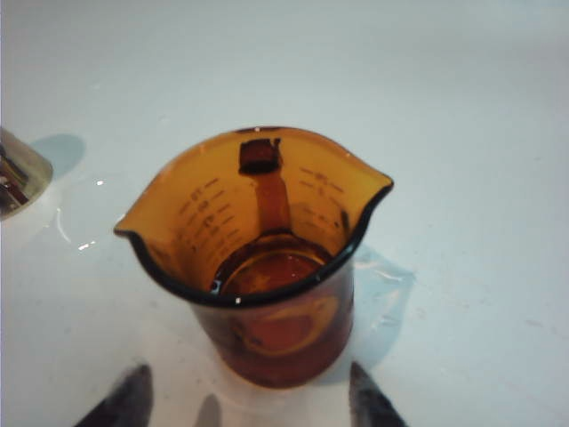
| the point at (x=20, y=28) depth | 0.37 m. |
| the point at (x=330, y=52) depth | 0.27 m. |
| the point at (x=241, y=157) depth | 0.13 m. |
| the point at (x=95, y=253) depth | 0.18 m. |
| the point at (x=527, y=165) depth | 0.18 m. |
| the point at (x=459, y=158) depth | 0.19 m. |
